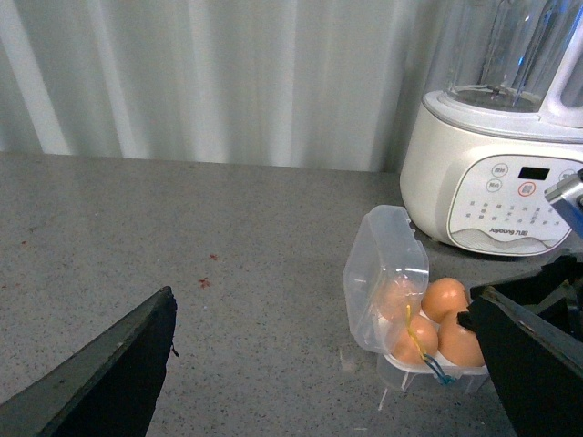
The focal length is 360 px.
pixel (316, 116) or pixel (487, 155) nearer camera	pixel (487, 155)
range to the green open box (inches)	Can't see any green open box.
closer: the box or pixel (45, 45)	box
